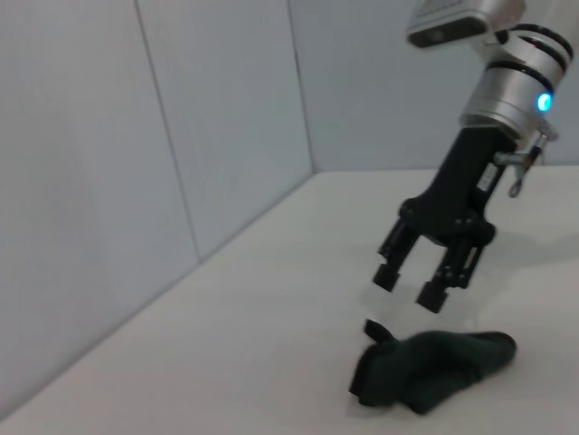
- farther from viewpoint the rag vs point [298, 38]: point [298, 38]
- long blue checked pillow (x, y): no long blue checked pillow visible
